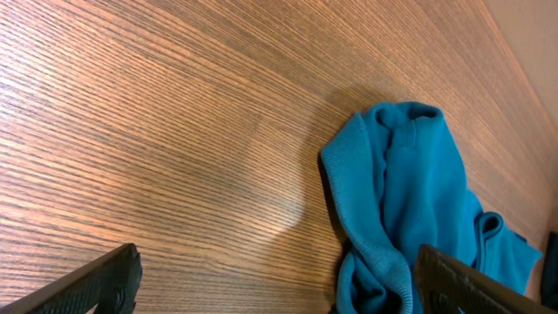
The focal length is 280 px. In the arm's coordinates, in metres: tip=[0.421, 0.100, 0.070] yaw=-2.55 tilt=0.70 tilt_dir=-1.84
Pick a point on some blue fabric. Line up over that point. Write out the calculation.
Blue fabric: at (407, 206)
Where the gripper would land: (199, 211)
Offset right in the image ≈ 0.141 m
Offset up in the image ≈ -0.003 m
Image right, in the arm's axes = (cos(yaw), sin(yaw)) = (cos(-2.55), sin(-2.55)) = (-0.830, -0.558)
Image up, in the arm's axes = (-sin(yaw), cos(yaw)) = (0.558, -0.830)
Move = offset right × image right + offset up × image up = 0.141 × (-0.830, -0.558) + (-0.003) × (0.558, -0.830) = (-0.119, -0.076) m
New position = tip + move = (0.421, 0.100) + (-0.119, -0.076) = (0.302, 0.024) m
Distance to move = √((-0.119)² + (-0.076)²) = 0.141 m
Already lined up (within 0.02 m)? 0.141 ≥ 0.02, so no
